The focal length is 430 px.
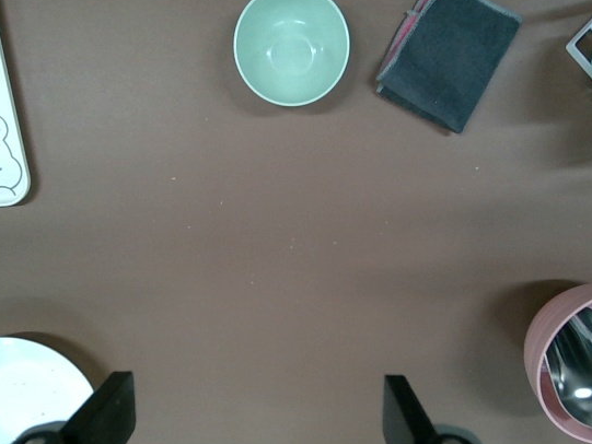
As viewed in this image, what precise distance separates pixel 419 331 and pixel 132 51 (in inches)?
19.75

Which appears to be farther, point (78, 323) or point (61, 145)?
point (78, 323)

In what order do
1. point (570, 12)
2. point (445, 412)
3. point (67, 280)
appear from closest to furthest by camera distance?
1. point (570, 12)
2. point (67, 280)
3. point (445, 412)

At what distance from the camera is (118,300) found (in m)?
0.56

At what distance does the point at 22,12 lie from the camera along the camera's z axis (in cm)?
48.2

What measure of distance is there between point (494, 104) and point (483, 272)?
0.691 feet

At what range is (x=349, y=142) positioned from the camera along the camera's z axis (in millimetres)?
515

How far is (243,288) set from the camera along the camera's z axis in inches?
21.75

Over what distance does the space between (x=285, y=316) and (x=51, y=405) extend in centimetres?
35.3

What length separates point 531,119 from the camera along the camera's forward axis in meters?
0.51

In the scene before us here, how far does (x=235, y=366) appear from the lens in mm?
576

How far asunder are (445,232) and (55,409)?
58.5 cm

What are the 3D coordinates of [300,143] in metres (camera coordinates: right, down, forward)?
(0.005, -0.094, 0.515)

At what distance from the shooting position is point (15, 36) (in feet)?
1.60

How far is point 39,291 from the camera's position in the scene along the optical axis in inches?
21.74

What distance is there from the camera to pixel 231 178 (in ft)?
1.72

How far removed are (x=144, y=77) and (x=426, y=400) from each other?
0.56 m

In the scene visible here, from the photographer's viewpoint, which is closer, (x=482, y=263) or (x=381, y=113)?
(x=381, y=113)

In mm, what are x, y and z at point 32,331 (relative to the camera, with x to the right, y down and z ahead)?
(-359, 150, 564)

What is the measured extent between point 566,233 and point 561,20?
254mm

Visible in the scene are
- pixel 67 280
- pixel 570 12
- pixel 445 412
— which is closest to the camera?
pixel 570 12

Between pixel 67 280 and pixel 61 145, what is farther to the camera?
pixel 67 280

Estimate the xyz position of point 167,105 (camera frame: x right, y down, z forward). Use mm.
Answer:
(-153, -139, 504)
